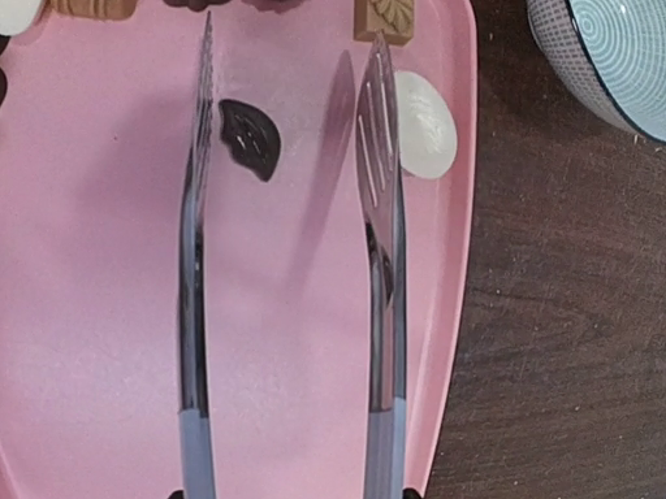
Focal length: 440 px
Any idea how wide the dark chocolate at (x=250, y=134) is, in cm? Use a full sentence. The width of the dark chocolate at (x=250, y=134) is 2.0 cm.
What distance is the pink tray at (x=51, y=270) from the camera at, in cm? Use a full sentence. Seen from the camera, the pink tray at (x=51, y=270) lies at a depth of 15.6 cm.
